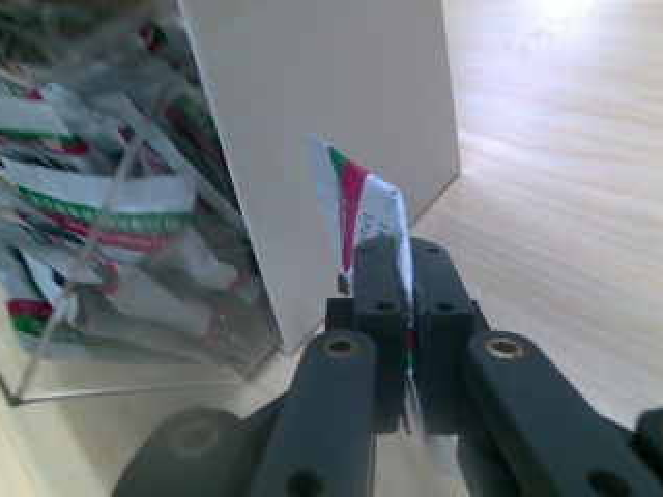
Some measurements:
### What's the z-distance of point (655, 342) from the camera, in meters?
About 0.150m.

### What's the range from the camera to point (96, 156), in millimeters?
About 132mm.

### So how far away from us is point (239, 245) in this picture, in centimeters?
About 15.7cm.

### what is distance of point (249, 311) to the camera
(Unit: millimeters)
About 175mm.

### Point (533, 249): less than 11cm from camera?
No.

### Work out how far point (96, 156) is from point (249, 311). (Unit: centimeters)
About 7.5cm.

